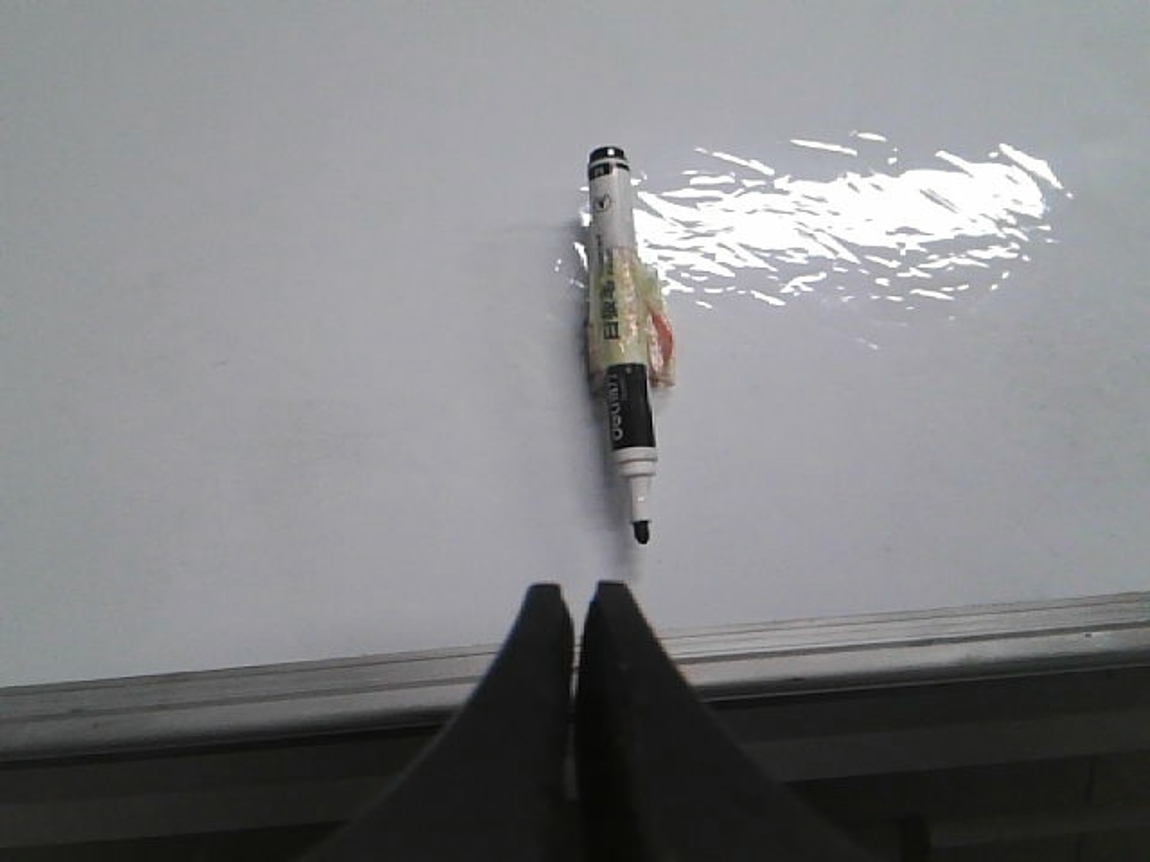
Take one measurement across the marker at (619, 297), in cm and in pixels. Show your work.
Physical span: about 11.4 cm
Edges: (615, 147), (625, 481)
Apparent span = sqrt((625 - 615)^2 + (481 - 147)^2) = 334 px
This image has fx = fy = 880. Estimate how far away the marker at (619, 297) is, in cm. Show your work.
Distance from the camera = focal length * physical span / apparent span = 880 * 11.4 / 334 = 30.0 cm
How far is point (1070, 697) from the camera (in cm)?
28.9
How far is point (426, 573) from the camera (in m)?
0.287
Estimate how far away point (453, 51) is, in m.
0.347
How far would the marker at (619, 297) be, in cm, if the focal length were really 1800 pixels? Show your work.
Distance from the camera = focal length * physical span / apparent span = 1800 * 11.4 / 334 = 61.4 cm
